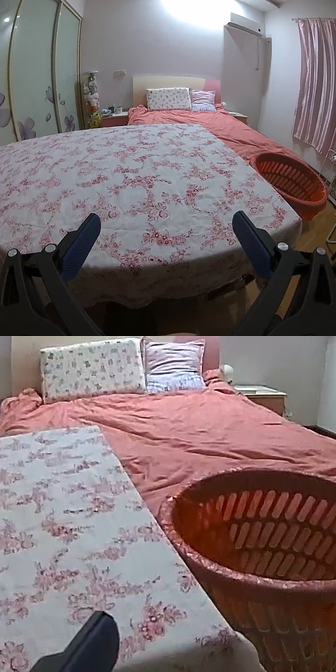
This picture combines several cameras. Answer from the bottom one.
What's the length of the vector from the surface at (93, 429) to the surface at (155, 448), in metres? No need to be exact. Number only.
0.74

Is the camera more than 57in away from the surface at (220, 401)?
yes

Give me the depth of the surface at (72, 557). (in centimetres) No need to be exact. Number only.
33

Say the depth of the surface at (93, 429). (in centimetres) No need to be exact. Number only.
71

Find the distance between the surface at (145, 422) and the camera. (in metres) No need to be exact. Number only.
1.81

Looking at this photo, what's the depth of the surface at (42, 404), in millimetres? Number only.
2201

